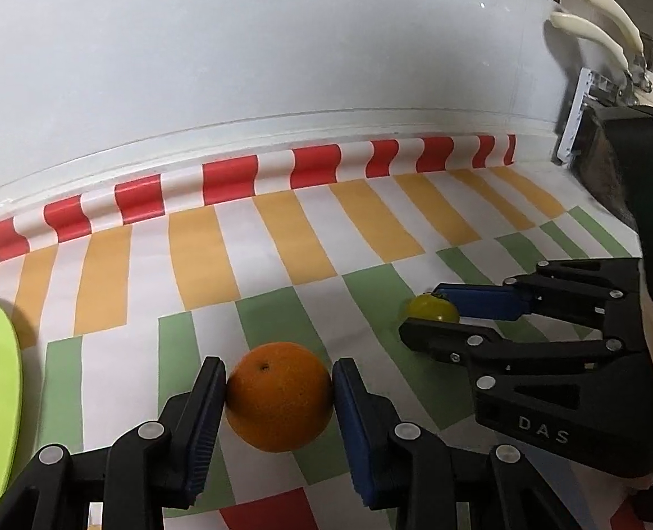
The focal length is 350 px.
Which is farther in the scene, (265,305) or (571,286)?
(265,305)

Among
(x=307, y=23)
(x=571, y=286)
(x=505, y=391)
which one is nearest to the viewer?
(x=505, y=391)

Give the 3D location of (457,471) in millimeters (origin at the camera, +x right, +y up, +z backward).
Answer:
(34, -49, -69)

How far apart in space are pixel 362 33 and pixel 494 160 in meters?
0.230

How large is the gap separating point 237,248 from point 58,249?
0.515ft

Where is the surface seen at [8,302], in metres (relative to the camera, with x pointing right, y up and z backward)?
(-0.236, -0.026, -0.175)

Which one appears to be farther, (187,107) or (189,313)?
(187,107)

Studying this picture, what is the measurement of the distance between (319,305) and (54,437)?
0.171 meters

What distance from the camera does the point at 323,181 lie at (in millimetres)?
305

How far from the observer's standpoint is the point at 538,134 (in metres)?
0.404

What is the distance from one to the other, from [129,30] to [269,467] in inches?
11.22

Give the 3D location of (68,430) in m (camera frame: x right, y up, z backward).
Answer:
(-0.129, -0.085, -0.124)

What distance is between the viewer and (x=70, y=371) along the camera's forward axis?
149 millimetres

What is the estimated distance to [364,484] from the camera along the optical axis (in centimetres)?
7.0

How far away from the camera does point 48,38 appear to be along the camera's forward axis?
0.143 m

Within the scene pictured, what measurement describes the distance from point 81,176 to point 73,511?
262mm

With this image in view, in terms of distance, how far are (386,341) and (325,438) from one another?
66mm

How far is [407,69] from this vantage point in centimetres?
28.8

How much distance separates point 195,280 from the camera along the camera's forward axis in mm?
211

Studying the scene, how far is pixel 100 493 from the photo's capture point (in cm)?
5.4

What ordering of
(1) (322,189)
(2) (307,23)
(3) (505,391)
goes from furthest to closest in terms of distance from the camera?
(1) (322,189) → (2) (307,23) → (3) (505,391)

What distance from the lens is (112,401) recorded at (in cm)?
14.2

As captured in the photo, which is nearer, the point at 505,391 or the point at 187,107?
the point at 505,391
